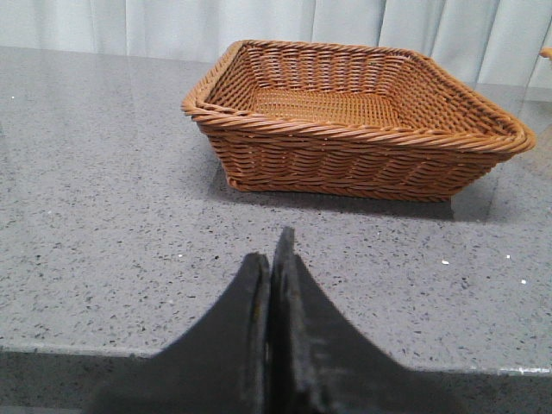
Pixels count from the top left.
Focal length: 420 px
Looking through the camera, the empty brown wicker basket located at <353, 130> is about 26 cm away.
Looking through the camera, the spot at <268, 265> is about 12 cm away.
Looking through the camera, the spot at <521, 162> is about 42 cm away.
